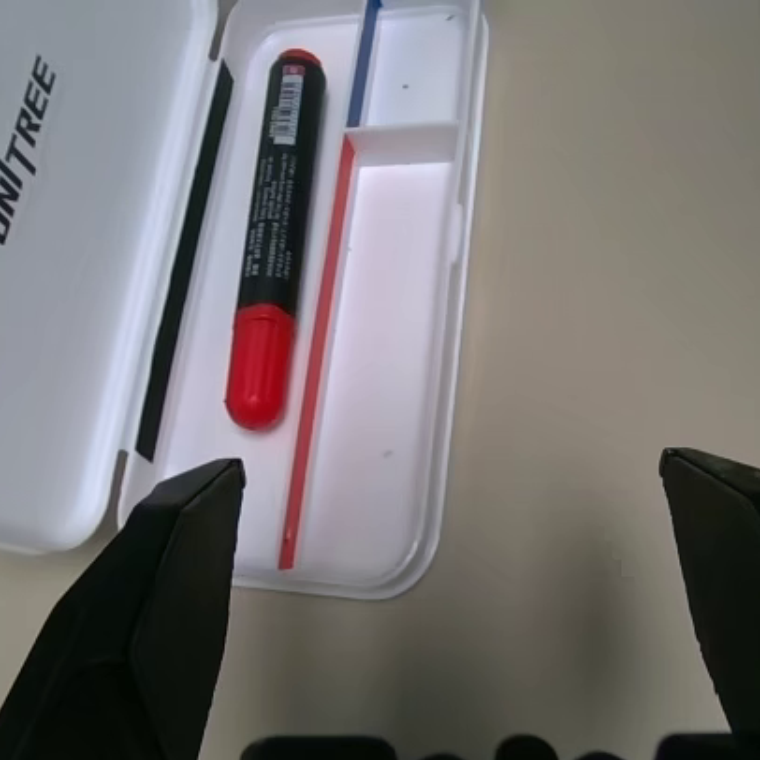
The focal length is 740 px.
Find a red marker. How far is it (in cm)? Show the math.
Pixel: (268, 300)
Endpoints: (248, 236), (304, 243)
Span in the image = sqrt((304 - 248)^2 + (243 - 236)^2) = 56 px
Actual span ≈ 1.6 cm
Depth = focal length * actual span / span in the image = 740 * 1.6 / 56 = 21.1 cm
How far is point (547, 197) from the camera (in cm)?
21.8
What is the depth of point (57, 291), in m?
0.197
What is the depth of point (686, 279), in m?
0.200
